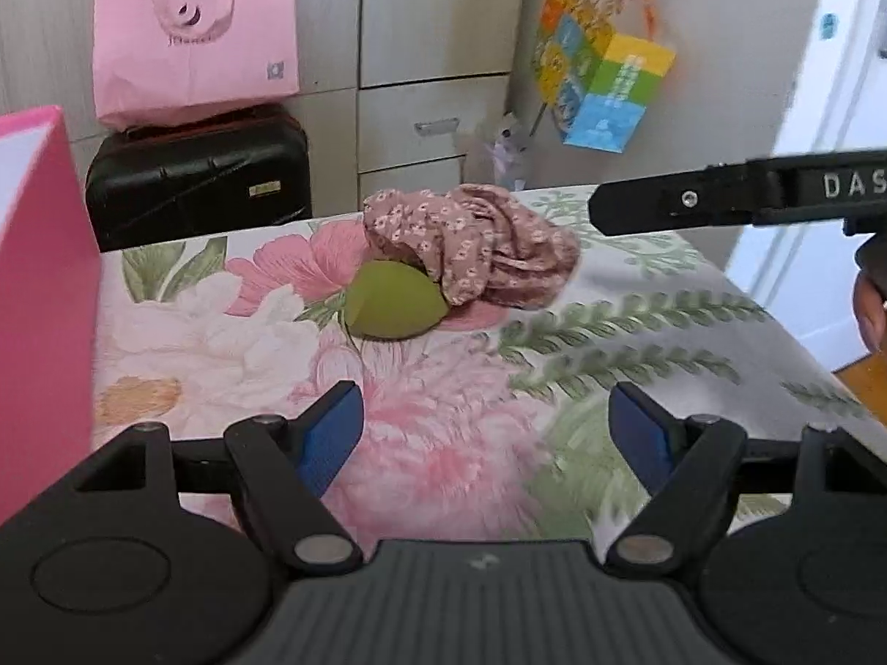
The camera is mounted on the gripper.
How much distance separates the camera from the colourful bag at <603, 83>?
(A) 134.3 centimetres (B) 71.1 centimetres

(B) 71.1 centimetres

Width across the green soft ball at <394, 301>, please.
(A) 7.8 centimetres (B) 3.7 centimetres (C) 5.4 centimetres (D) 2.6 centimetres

(C) 5.4 centimetres

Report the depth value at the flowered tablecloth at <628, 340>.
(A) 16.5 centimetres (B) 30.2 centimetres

(B) 30.2 centimetres

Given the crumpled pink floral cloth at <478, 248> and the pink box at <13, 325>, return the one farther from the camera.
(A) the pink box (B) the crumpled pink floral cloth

(B) the crumpled pink floral cloth

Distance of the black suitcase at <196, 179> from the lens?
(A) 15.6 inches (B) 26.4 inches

(B) 26.4 inches

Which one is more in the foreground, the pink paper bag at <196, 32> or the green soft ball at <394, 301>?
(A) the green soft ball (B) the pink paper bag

(A) the green soft ball

